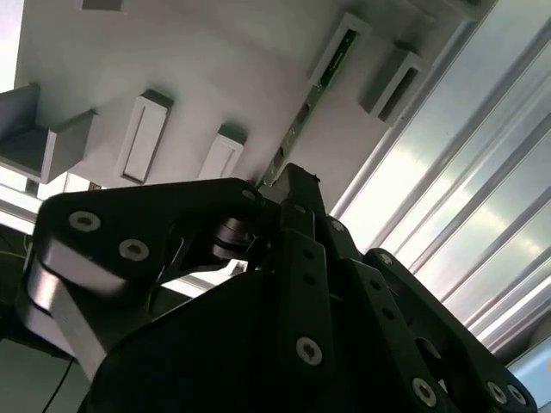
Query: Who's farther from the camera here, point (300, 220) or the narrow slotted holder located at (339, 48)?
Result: The narrow slotted holder located at (339, 48).
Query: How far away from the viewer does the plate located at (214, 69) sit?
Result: ~19.0 centimeters.
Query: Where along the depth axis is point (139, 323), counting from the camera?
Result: ~7.1 centimeters.
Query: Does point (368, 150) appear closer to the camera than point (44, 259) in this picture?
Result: No.
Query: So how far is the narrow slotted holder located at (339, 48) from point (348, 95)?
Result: ~3.5 centimeters.
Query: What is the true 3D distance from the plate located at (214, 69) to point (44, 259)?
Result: ~14.8 centimeters.
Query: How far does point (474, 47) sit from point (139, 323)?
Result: ~21.4 centimeters.
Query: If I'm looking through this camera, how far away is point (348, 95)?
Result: ~19.5 centimeters.
